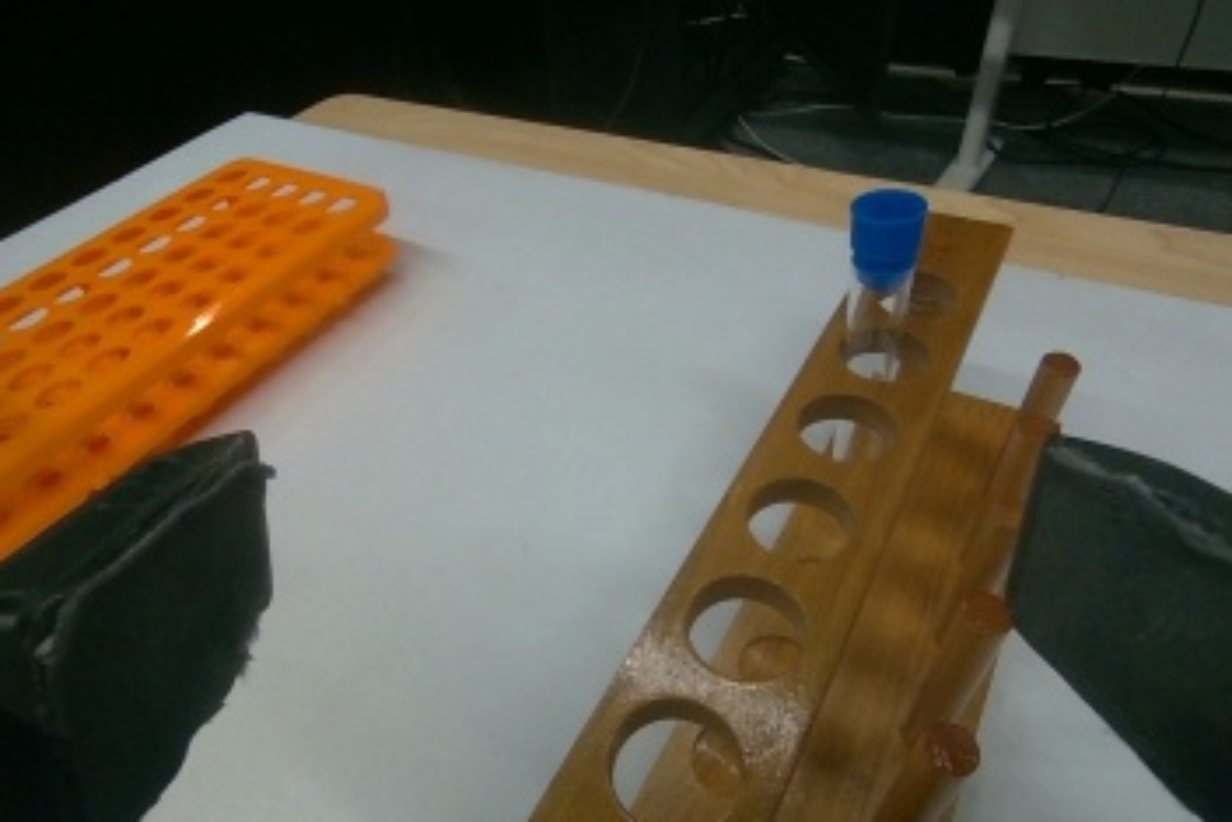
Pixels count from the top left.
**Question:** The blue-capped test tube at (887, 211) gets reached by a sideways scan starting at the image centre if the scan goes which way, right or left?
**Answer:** Right.

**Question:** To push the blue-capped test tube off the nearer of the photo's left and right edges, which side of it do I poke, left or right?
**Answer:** Left.

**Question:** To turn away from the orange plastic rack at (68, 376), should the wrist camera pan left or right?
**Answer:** Right.

